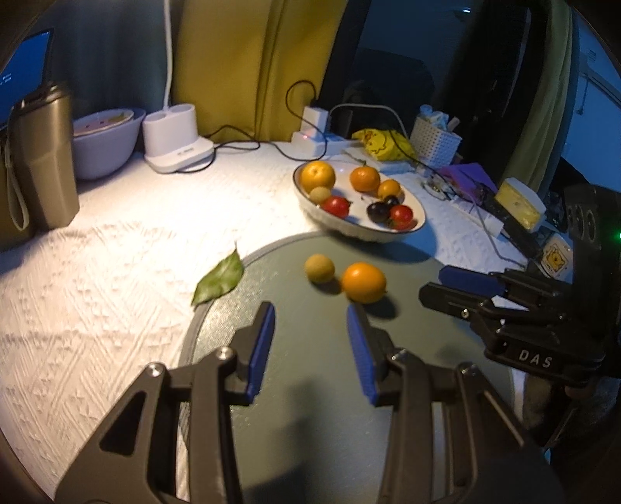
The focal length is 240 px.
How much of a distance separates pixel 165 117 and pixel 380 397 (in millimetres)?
389

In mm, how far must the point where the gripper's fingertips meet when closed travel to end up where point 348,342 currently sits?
60

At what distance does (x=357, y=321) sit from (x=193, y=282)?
138 millimetres

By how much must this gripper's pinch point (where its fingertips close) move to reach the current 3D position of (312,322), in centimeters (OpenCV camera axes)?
(0.3, 2.0, 4.5)

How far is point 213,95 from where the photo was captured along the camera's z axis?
31.3cm

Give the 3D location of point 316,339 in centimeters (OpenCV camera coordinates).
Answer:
(0.6, 6.5, 16.6)

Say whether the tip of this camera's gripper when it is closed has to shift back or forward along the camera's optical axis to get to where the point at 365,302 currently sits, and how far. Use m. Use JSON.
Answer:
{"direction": "forward", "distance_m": 0.055}

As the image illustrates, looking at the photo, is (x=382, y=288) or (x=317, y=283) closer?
(x=382, y=288)

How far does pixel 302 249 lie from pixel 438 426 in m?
0.20

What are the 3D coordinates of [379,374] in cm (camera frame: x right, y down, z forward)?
(2.4, 4.2, 6.9)

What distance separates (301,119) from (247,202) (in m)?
0.22

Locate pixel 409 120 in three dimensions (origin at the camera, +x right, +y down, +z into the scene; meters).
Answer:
(0.330, -0.425, 0.645)

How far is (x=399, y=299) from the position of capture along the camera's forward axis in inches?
8.23

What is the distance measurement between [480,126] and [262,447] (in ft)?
4.14

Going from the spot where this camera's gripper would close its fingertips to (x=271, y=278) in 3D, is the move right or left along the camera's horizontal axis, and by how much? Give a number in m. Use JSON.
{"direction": "left", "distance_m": 0.031}

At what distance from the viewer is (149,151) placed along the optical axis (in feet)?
0.92

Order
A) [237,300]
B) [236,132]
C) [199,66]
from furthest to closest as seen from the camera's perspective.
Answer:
[236,132] > [199,66] > [237,300]

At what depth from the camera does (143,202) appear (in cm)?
22.7

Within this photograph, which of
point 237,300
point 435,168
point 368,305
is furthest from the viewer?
point 435,168

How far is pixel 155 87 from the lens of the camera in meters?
0.24

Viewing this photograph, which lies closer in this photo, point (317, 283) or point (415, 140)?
point (317, 283)

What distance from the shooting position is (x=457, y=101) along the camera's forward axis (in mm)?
710

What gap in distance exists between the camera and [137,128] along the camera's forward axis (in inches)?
9.55

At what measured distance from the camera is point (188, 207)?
240 millimetres

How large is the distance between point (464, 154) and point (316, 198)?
1.02 metres

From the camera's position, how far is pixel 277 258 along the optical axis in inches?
8.47

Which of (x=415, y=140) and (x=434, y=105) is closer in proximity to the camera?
(x=415, y=140)
